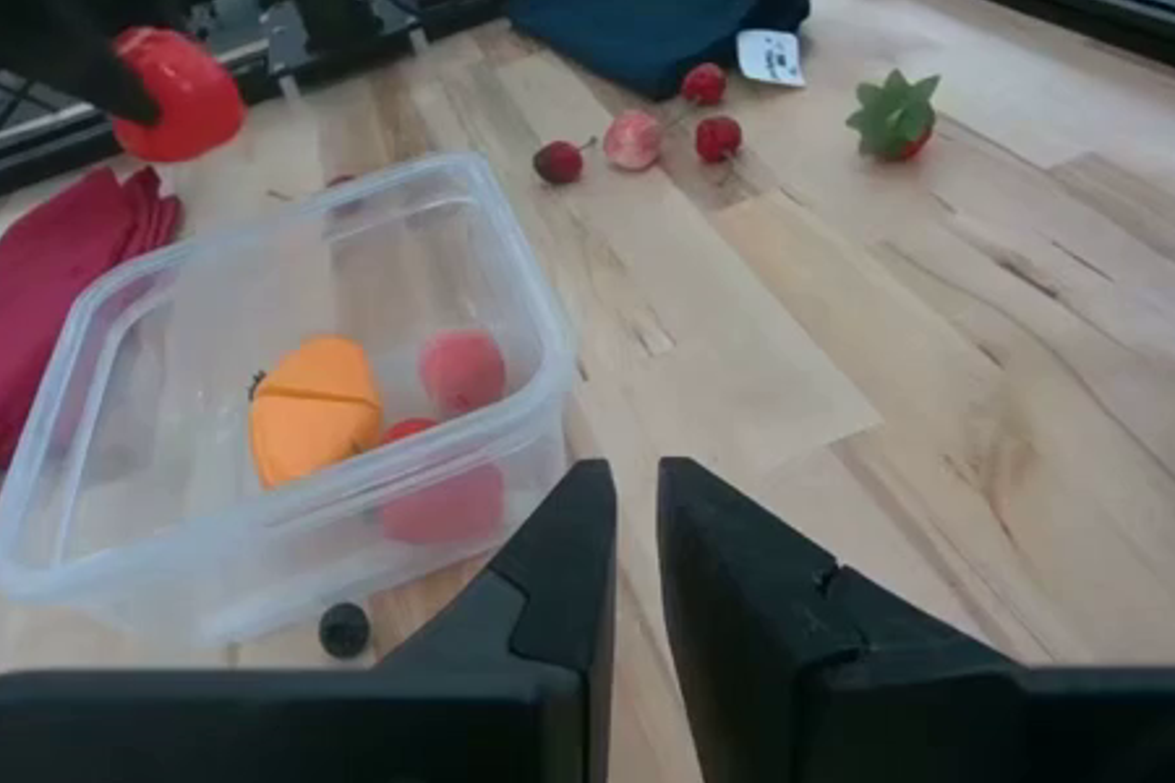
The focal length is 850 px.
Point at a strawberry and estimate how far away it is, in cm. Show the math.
Pixel: (891, 118)
Opposite edges: (885, 160), (897, 72)
Apparent span = √((897 − 885)² + (160 − 72)²) = 89 px
Real span ≈ 3.8 cm
Depth = focal length × real span ÷ apparent span = 850 × 3.8 ÷ 89 = 36.3 cm
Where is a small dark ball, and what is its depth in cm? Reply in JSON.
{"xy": [345, 627], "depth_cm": 25.4}
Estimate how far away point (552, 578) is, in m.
0.072
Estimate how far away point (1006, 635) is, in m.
0.212
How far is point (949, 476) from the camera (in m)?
0.252
